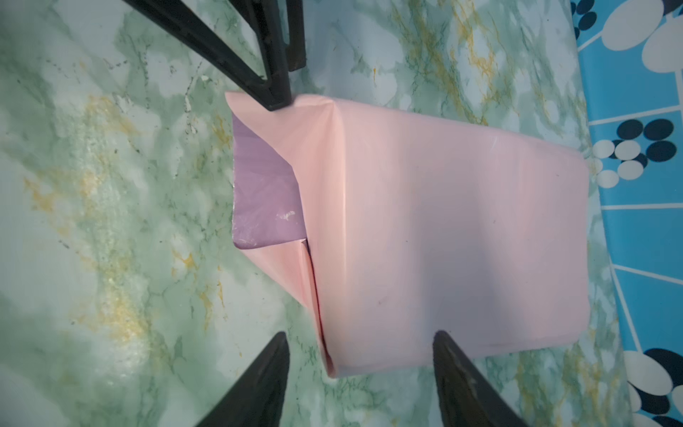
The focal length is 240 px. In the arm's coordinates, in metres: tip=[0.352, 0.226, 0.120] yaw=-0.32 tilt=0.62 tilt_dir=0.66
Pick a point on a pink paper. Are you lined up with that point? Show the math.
Pink paper: at (444, 208)
Spot straight below the gripper: (336, 313)
Gap right in the picture ≈ 0.065 m
Gap up in the picture ≈ 0.051 m
Picture right, in the arm's axes = (cos(yaw), sin(yaw)) = (cos(-0.32), sin(-0.32)) = (0.949, -0.315)
Picture up, in the arm's axes = (-sin(yaw), cos(yaw)) = (0.315, 0.949)
Move = gap right × picture right + gap up × picture up = 0.065 × (0.949, -0.315) + 0.051 × (0.315, 0.949) = (0.078, 0.028) m
Goal = tip + move = (0.352, 0.226) + (0.078, 0.028) = (0.430, 0.254) m
Length of the move = √(0.078² + 0.028²) = 0.083 m
Lined up (within 0.02 m)? 0.083 ≥ 0.02, so no
